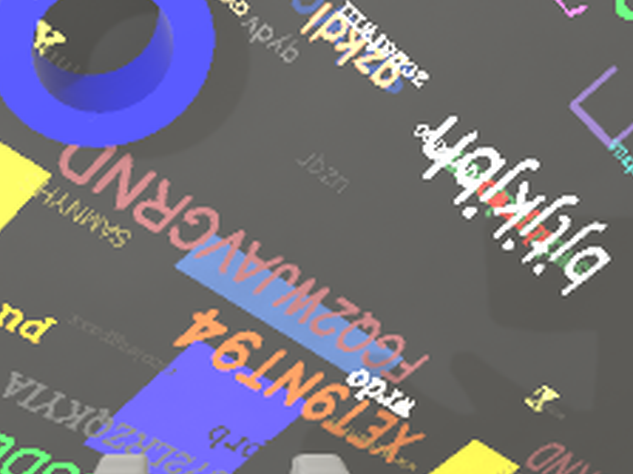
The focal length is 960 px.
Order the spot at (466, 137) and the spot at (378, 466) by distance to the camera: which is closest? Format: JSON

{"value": "spot at (466, 137)"}

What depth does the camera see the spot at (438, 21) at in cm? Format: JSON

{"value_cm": 25.6}

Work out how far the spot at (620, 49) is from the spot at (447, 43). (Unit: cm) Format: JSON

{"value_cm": 5.3}

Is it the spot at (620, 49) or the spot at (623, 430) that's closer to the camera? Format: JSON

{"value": "spot at (620, 49)"}

